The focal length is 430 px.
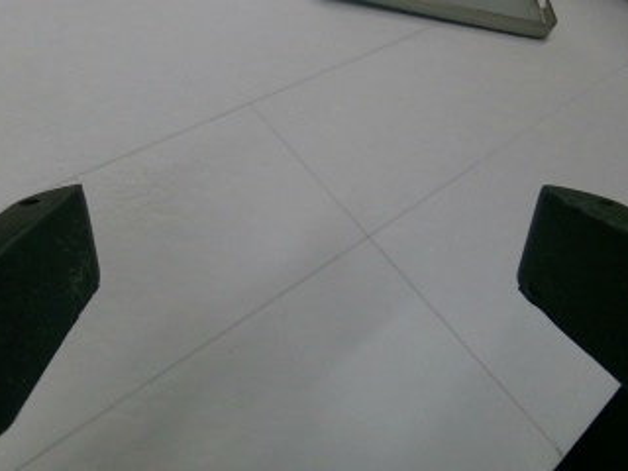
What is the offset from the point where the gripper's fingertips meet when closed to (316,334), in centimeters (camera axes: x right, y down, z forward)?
(0.5, 4.3, 5.7)

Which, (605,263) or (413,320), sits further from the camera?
(413,320)

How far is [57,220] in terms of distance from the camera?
0.074 metres

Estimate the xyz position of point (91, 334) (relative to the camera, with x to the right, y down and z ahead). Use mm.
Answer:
(-80, 35, 146)

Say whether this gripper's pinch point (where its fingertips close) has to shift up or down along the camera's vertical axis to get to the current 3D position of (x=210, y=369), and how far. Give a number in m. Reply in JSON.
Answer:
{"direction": "down", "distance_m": 0.053}

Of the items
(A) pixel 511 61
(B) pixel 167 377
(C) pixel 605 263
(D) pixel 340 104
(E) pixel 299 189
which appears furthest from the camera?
(A) pixel 511 61

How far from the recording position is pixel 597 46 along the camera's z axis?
0.306 metres

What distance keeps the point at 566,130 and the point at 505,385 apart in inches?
6.34

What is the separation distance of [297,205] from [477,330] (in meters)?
0.092

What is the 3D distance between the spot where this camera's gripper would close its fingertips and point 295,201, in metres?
0.086

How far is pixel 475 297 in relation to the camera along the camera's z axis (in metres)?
0.188

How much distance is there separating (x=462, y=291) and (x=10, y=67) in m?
0.237

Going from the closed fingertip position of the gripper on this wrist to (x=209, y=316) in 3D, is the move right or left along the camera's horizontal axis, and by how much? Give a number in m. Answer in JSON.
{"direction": "left", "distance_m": 0.036}

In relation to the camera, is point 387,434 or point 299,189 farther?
point 299,189

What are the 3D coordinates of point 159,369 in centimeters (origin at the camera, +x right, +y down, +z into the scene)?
(-5.4, 4.7, 14.6)

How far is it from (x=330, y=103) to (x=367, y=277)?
0.101 meters

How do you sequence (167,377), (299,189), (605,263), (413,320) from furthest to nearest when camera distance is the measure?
(299,189) > (413,320) > (167,377) > (605,263)

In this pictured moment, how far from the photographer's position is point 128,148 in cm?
18.7

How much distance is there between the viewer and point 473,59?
10.67 inches

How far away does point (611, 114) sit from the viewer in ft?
0.885

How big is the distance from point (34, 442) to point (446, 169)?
0.206 meters

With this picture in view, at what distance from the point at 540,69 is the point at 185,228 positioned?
24.5 cm

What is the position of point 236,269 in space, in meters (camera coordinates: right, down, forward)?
(-0.032, 0.014, 0.171)

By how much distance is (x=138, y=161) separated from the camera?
0.608 feet

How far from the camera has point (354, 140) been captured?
21.9 cm

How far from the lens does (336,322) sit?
16.9 cm
